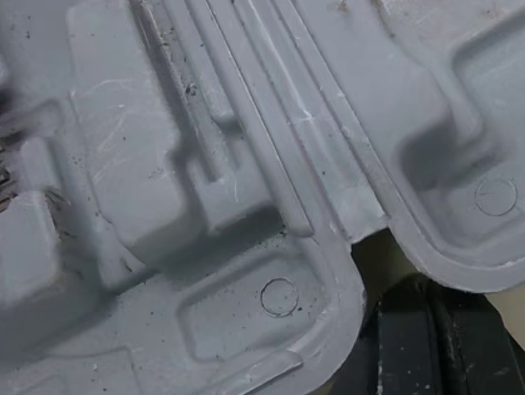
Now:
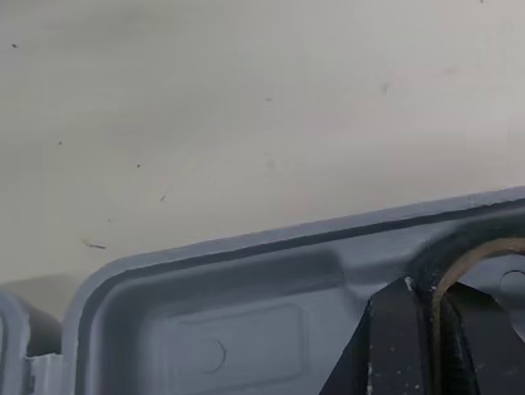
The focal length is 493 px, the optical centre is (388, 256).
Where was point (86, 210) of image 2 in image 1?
out of view
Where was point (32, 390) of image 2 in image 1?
out of view
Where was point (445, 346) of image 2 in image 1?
on the gripper
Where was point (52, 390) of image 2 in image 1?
out of view
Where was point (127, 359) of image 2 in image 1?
out of view
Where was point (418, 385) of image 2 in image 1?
on the gripper
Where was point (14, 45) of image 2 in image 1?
out of view
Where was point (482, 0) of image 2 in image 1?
out of view
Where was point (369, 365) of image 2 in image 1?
on the gripper
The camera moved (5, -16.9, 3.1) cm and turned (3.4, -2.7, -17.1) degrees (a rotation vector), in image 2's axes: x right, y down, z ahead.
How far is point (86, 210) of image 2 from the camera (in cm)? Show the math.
Match in image 1: out of view, so can't triangulate
Estimated depth ≈ 13.8 cm
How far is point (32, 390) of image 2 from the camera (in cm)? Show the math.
Match in image 1: out of view, so can't triangulate
Estimated depth ≈ 10.2 cm
